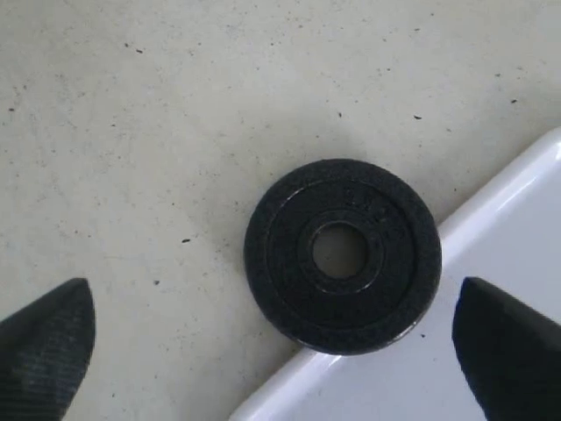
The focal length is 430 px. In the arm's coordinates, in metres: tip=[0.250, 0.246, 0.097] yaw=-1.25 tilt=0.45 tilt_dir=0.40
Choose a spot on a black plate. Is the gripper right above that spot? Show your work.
Black plate: at (289, 264)
Where the gripper would land: (280, 277)
Error right in the image ≈ 0.005 m
Error up in the image ≈ 0.006 m
Image right, in the arm's axes = (cos(yaw), sin(yaw)) = (cos(-1.25), sin(-1.25)) = (0.315, -0.949)
Image up, in the arm's axes = (-sin(yaw), cos(yaw)) = (0.949, 0.315)
Move = error right × image right + error up × image up = 0.005 × (0.315, -0.949) + 0.006 × (0.949, 0.315) = (0.007, -0.003) m
Goal = tip + move = (0.250, 0.246) + (0.007, -0.003) = (0.257, 0.243) m
Distance to move = √(0.007² + (-0.003)²) = 0.008 m
Lined up (within 0.02 m)? 0.008 < 0.02, so yes
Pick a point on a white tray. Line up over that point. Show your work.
White tray: at (421, 378)
Where the gripper would land: (280, 277)
Error right in the image ≈ 0.071 m
Error up in the image ≈ -0.048 m
Image right, in the arm's axes = (cos(yaw), sin(yaw)) = (cos(-1.25), sin(-1.25)) = (0.315, -0.949)
Image up, in the arm's axes = (-sin(yaw), cos(yaw)) = (0.949, 0.315)
Move = error right × image right + error up × image up = 0.071 × (0.315, -0.949) + (-0.048) × (0.949, 0.315) = (-0.023, -0.082) m
Goal = tip + move = (0.250, 0.246) + (-0.023, -0.082) = (0.227, 0.164) m
Distance to move = √((-0.023)² + (-0.082)²) = 0.085 m
Already lined up (within 0.02 m)? 0.085 ≥ 0.02, so no
